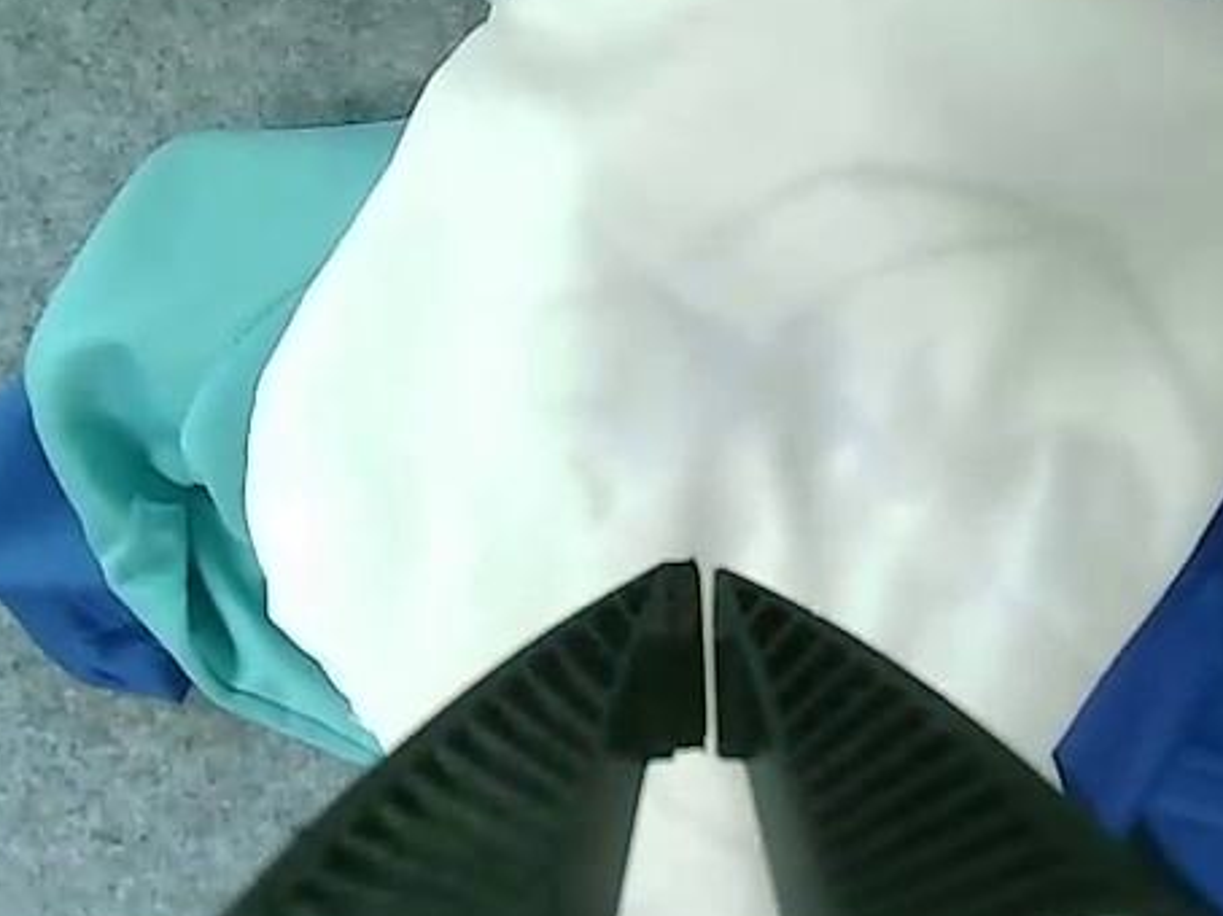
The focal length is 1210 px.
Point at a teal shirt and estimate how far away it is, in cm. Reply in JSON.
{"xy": [144, 378], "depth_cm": 23.3}
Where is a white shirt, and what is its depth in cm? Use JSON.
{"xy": [831, 259], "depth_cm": 20.4}
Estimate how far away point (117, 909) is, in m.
0.31
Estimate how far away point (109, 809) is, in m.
0.31
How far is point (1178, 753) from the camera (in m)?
0.24
